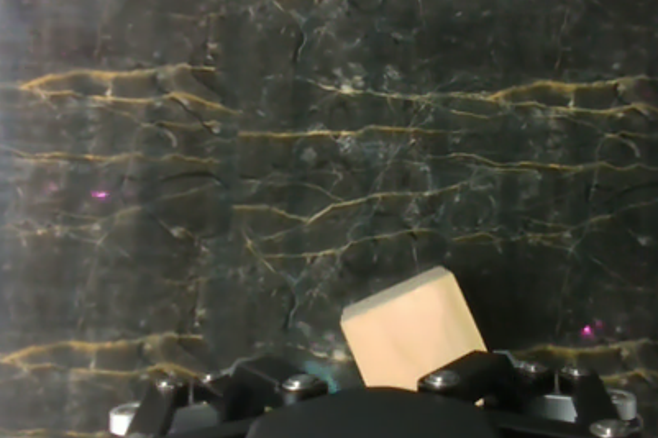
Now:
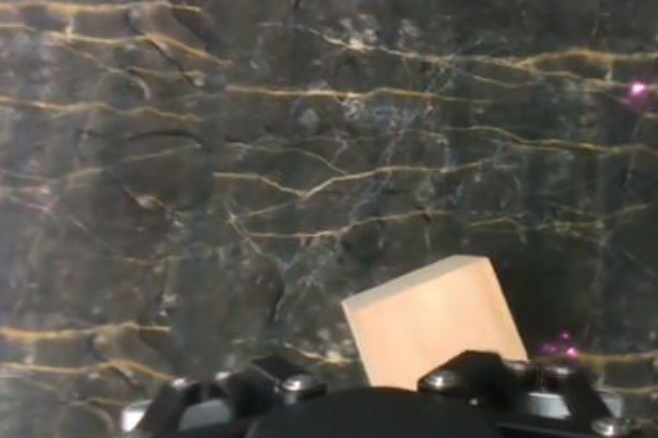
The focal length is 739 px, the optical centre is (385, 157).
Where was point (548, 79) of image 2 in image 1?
[517, 109]
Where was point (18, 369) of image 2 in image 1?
[84, 373]
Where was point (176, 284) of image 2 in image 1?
[205, 300]
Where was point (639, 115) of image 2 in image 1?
[600, 136]
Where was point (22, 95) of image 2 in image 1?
[73, 150]
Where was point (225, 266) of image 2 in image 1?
[245, 283]
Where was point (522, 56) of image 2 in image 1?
[493, 90]
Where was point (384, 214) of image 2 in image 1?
[377, 233]
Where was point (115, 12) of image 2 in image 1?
[145, 76]
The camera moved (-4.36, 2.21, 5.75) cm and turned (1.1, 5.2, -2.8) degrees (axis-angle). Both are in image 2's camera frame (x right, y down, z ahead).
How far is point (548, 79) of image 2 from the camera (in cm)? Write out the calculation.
In image 1: (517, 109)
Lens distortion: small
Corrected for the turn = (517, 109) rotated by (-1.1, -5.2, 2.8) degrees = (450, 129)
Shift in x = 450 - 548 = -98 px
Pixels from centre = 450 - 385 = 65 px
Depth = (focal length * move right - pixels from centre * move ahead) / shift = (739 * (-4.36) - 65 * 5.75) / (-98) = (-3222.04 - 373.75) / (-98) = -3595.79 / (-98) = 36.7 cm
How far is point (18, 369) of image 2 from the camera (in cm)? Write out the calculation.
In image 1: (84, 373)
Lens distortion: small
Corrected for the turn = (84, 373) rotated by (-1.1, -5.2, 2.8) degrees = (-11, 381)
Shift in x = -11 - 18 = -29 px
Pixels from centre = -11 - 385 = -396 px
Depth = (focal length * move right - pixels from centre * move ahead) / shift = (739 * (-4.36) - (-396) * 5.75) / (-29) = (-3222.04 - (-2277)) / (-29) = -945.04 / (-29) = 32.6 cm
